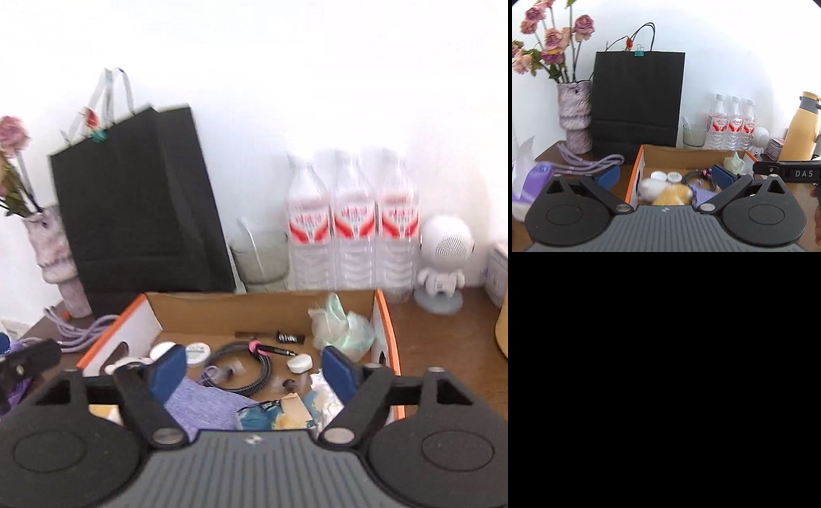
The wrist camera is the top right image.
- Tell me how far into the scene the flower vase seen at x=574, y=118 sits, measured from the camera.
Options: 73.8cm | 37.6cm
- 37.6cm
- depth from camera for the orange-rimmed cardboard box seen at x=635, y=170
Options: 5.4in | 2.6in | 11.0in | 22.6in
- 11.0in
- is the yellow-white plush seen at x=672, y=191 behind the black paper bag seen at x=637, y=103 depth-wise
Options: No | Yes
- No
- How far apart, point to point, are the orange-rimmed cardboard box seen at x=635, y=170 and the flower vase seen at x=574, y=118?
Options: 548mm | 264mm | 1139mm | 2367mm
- 264mm
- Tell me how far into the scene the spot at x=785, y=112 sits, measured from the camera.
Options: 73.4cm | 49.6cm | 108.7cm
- 49.6cm
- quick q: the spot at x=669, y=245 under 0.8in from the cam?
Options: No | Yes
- No
